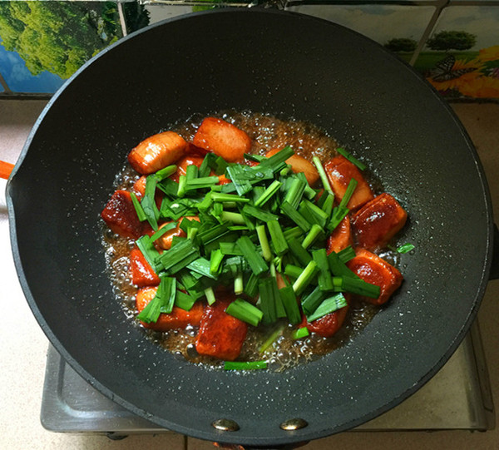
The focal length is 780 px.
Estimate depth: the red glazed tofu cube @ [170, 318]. 54.1 centimetres
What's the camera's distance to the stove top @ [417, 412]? 54.7 centimetres
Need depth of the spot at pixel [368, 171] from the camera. 59.8 centimetres
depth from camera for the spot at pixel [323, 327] 54.2 centimetres
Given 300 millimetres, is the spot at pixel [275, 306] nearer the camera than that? no
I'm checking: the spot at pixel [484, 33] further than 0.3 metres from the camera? yes
